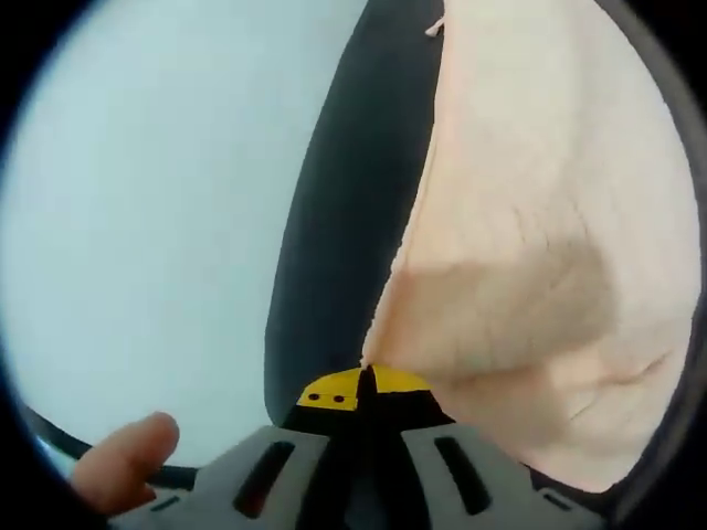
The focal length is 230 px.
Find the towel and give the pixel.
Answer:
(530, 220)

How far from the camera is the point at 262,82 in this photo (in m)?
0.282

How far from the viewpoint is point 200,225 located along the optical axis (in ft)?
0.890

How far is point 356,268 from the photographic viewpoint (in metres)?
0.191

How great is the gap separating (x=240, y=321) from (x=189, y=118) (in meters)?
0.329

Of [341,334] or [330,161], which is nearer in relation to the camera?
[341,334]

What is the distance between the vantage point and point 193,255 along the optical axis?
0.883 feet

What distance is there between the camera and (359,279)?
18.4 cm

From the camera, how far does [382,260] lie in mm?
168

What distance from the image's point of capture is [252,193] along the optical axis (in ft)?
1.029

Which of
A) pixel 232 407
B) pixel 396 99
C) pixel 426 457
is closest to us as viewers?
pixel 426 457

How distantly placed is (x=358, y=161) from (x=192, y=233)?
24.4 centimetres

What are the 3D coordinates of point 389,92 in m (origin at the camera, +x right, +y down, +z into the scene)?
(0.032, -0.184, 0.193)

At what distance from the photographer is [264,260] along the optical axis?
33.8 centimetres

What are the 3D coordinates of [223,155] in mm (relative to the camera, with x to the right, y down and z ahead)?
(-200, -167, 276)

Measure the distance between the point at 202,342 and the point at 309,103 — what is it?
1.448 ft

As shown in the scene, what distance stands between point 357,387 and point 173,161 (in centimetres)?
35.9

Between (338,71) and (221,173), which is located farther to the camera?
(338,71)
